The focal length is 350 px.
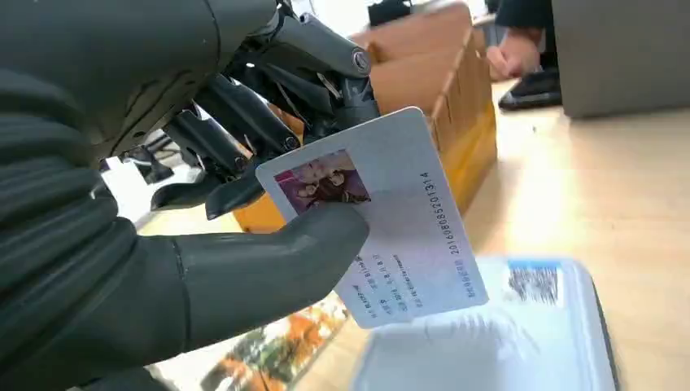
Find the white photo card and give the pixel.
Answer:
[382,217]

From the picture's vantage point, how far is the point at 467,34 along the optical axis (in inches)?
11.06
